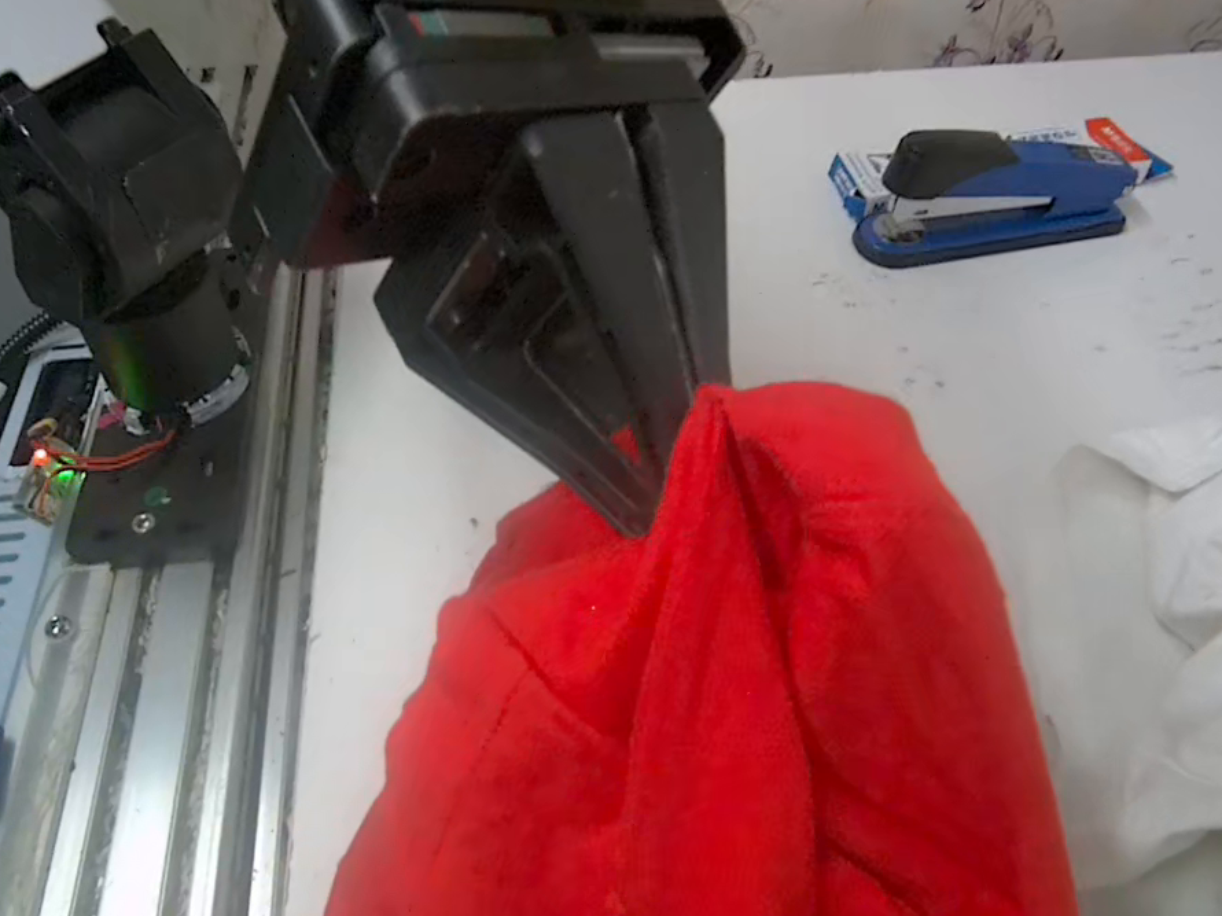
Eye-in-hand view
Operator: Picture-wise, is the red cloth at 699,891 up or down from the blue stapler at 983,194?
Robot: down
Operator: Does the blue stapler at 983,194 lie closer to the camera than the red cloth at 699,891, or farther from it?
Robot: farther
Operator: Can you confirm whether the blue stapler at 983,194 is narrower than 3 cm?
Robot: no
